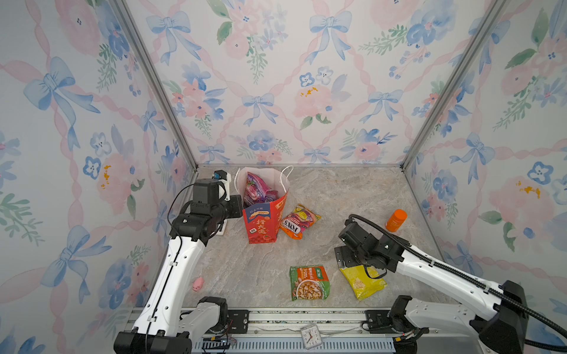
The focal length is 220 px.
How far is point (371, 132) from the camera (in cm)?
111.0
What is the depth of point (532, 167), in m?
0.61
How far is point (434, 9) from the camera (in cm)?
73.6
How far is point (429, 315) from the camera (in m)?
0.57
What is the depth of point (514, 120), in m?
0.67
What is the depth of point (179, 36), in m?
0.79
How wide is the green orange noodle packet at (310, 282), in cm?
14.5
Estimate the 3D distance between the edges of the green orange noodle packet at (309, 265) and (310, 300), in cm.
12.0
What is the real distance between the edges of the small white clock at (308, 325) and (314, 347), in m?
0.06
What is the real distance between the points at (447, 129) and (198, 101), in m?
1.09
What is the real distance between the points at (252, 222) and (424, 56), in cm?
90.6
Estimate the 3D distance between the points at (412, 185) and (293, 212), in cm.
69.2
